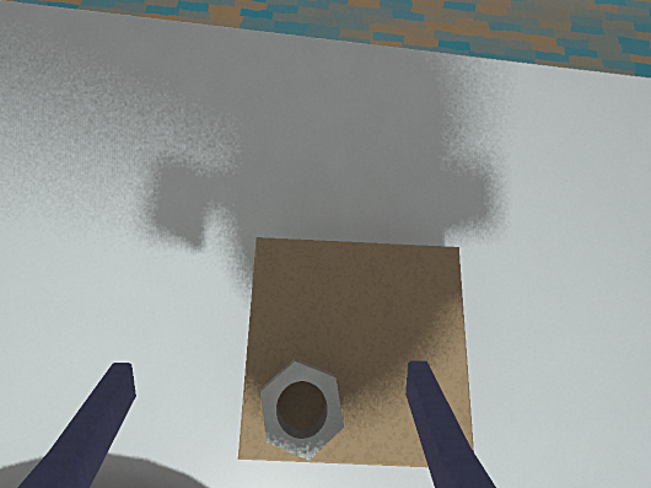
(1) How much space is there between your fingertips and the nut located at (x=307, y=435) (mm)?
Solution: That's about 31 mm.
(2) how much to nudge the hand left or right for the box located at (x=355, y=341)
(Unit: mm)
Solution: Estimate: 29 mm to the right.
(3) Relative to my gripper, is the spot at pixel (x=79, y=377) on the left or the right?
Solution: My answer: left.
